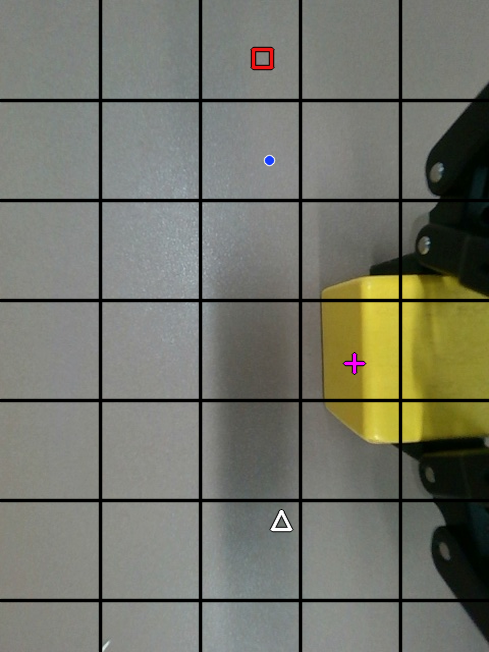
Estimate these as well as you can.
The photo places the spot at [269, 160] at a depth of 6 inches.
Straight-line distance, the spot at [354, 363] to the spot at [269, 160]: 4 inches.
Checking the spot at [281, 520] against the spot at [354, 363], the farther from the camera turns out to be the spot at [281, 520].
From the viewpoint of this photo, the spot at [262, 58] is 6 inches away.
